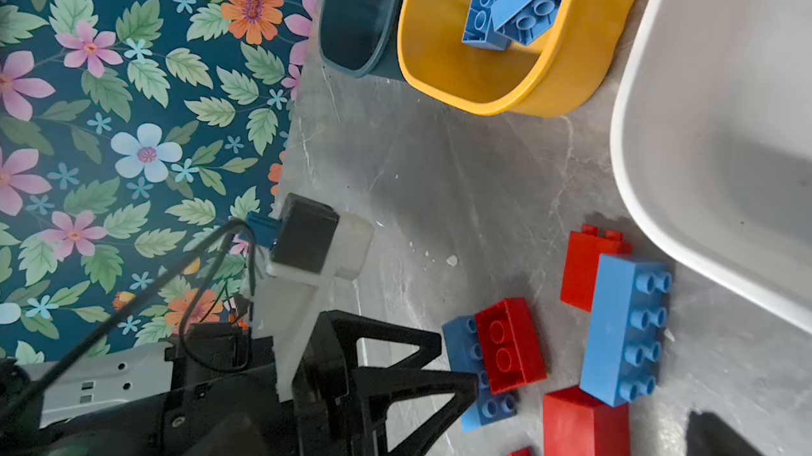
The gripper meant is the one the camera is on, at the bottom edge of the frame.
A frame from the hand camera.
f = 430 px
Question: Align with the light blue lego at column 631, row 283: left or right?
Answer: Going by the photo, right.

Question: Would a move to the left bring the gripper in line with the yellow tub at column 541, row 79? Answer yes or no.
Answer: No

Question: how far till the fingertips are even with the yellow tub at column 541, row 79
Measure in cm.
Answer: I'd say 15.8 centimeters.

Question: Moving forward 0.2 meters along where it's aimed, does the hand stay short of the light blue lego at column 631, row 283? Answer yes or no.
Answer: No

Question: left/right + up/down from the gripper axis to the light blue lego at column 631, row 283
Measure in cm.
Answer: Shift 7.9 centimeters to the right and 3.8 centimeters down.

